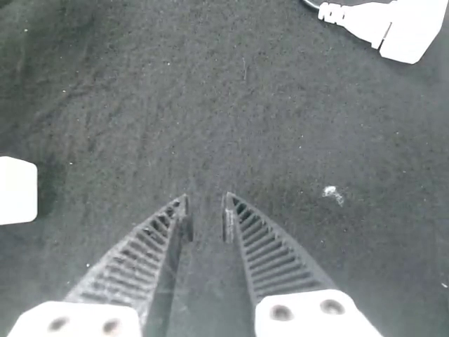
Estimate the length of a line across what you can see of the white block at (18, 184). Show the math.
Physical span ≈ 3.0 cm
Edge pixels: (18, 159), (18, 222)
Apparent span = 222 − 159 = 63 px
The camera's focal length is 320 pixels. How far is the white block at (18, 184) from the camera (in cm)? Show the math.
Distance from the camera = focal length × physical span ÷ apparent span = 320 × 3.0 ÷ 63 = 15.2 cm
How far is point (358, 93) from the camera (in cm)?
17.6
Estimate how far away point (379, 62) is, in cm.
18.0
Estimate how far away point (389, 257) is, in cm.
15.6
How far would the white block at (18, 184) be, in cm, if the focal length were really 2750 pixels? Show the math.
Distance from the camera = focal length × physical span ÷ apparent span = 2750 × 3.0 ÷ 63 = 131.0 cm
